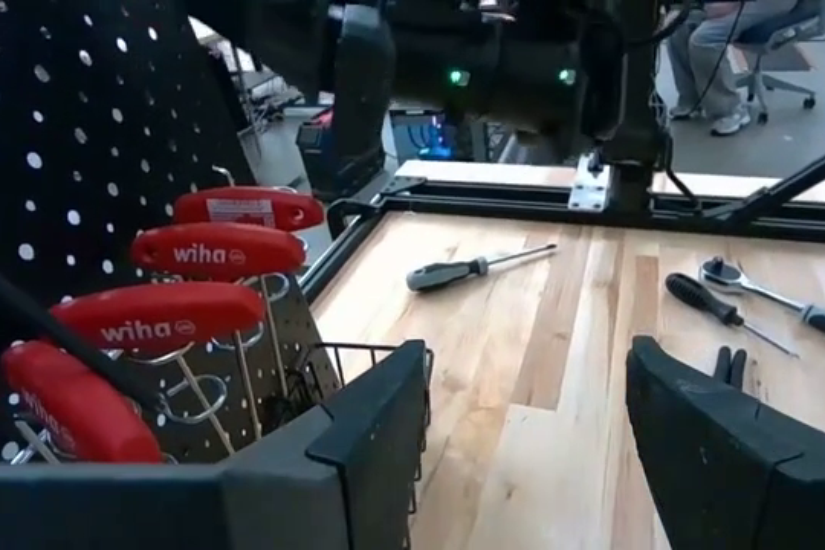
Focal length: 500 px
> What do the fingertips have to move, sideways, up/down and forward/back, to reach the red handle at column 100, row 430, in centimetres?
It's 12.3 cm left, 3.5 cm down and 2.3 cm forward.
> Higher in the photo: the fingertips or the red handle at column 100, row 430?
The fingertips are higher in the photo.
